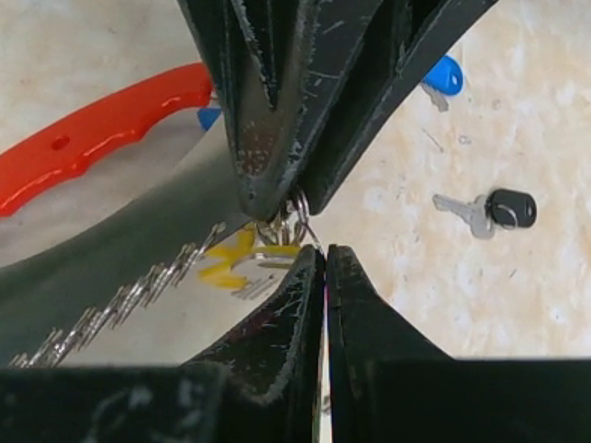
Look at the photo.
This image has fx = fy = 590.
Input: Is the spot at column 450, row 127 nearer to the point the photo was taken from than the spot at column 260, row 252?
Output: no
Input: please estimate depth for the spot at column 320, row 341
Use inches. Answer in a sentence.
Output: In camera coordinates, the spot at column 320, row 341 has a depth of 3.5 in.
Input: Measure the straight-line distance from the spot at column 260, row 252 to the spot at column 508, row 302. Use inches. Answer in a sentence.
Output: The spot at column 260, row 252 and the spot at column 508, row 302 sit about 9.8 in from each other.
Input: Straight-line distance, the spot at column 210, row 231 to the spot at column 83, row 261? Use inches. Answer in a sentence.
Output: The Euclidean distance from the spot at column 210, row 231 to the spot at column 83, row 261 measures 1.5 in.
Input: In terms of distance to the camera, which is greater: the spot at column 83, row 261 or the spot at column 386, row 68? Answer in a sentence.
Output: Comparing the spot at column 386, row 68 and the spot at column 83, row 261, the more distant object is the spot at column 83, row 261.
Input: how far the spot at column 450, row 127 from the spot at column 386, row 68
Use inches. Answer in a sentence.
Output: The vector from the spot at column 450, row 127 to the spot at column 386, row 68 has a length of 8.8 in.
